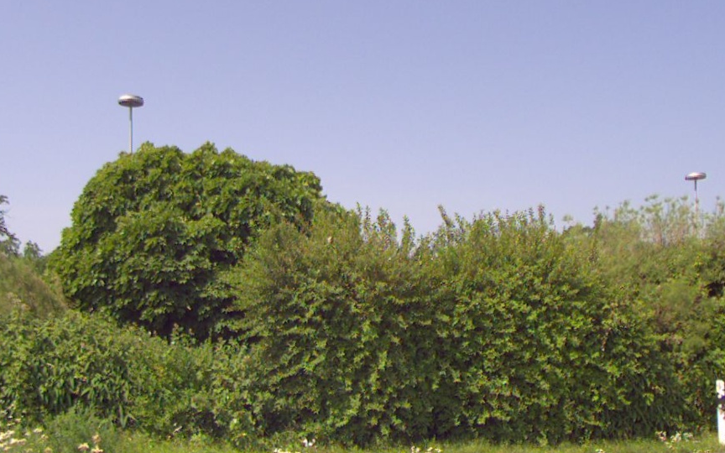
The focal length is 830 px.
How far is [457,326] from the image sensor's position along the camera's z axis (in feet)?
41.1

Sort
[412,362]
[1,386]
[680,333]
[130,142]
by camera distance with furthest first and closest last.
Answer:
[130,142] > [680,333] > [412,362] > [1,386]

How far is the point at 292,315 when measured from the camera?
12.1 meters

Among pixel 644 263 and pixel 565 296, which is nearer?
pixel 565 296

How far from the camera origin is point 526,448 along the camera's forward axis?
476 inches

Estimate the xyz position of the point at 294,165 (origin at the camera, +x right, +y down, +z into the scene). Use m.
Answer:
(-1.44, -1.22, 17.67)

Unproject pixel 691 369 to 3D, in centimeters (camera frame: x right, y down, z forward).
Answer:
(565, 240, 1466)

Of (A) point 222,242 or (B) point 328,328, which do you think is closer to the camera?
(B) point 328,328

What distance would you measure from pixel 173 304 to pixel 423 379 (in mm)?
4405

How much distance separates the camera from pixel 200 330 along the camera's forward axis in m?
14.5

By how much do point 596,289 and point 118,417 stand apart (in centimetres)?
783

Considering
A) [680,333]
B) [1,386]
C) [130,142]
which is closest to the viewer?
[1,386]

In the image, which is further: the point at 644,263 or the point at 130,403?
the point at 644,263

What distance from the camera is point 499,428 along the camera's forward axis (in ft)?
41.6

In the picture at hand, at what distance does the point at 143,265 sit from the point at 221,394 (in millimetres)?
3301

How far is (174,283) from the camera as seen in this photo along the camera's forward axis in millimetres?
13796

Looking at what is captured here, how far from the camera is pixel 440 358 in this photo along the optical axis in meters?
12.3

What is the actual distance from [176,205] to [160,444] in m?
5.05

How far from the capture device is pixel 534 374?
41.8ft

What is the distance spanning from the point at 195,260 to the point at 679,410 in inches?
341

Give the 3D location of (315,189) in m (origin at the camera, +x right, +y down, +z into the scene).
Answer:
(-0.95, -0.69, 16.52)

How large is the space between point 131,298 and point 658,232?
10496mm

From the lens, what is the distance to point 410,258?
12.0 metres
